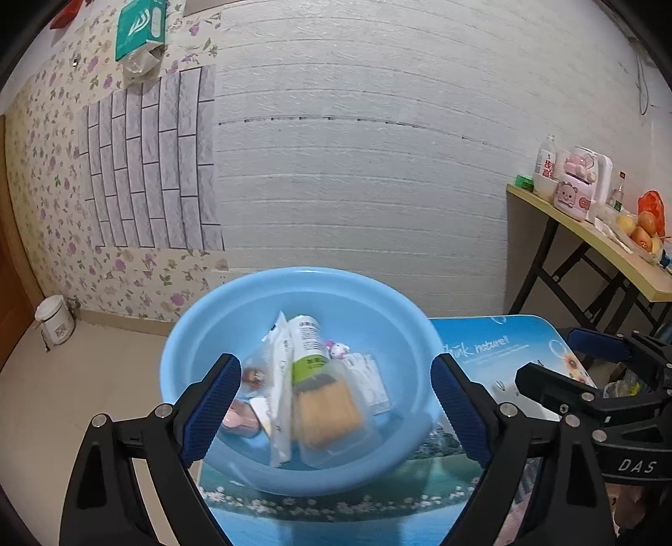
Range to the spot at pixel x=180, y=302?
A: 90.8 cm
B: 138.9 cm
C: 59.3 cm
A: 90.8 cm
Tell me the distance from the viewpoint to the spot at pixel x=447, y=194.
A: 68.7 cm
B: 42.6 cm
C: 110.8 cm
A: 68.7 cm
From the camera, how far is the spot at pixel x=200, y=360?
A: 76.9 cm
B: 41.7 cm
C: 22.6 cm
C: 22.6 cm
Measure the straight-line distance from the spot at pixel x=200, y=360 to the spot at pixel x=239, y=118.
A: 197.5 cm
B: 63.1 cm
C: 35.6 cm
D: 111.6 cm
B: 63.1 cm
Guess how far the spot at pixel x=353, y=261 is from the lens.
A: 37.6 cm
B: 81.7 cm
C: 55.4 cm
B: 81.7 cm
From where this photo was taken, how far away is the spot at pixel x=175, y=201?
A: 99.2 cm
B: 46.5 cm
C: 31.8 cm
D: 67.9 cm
D: 67.9 cm
